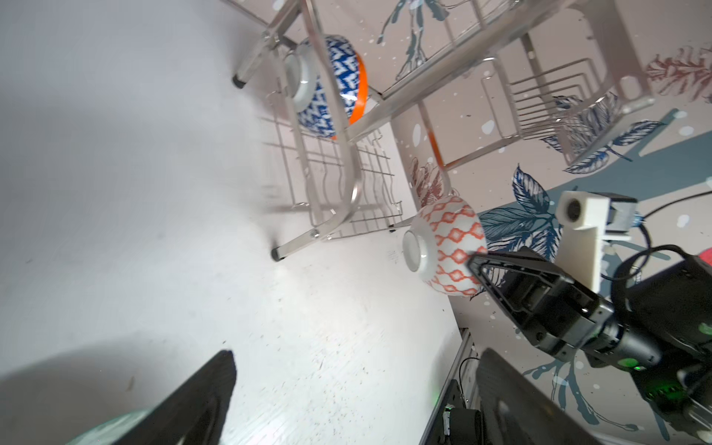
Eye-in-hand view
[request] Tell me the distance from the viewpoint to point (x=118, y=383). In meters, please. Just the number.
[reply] 0.178
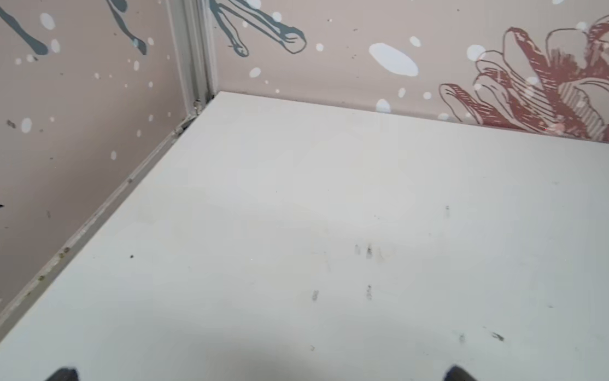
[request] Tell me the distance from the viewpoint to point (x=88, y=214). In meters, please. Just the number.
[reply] 0.386
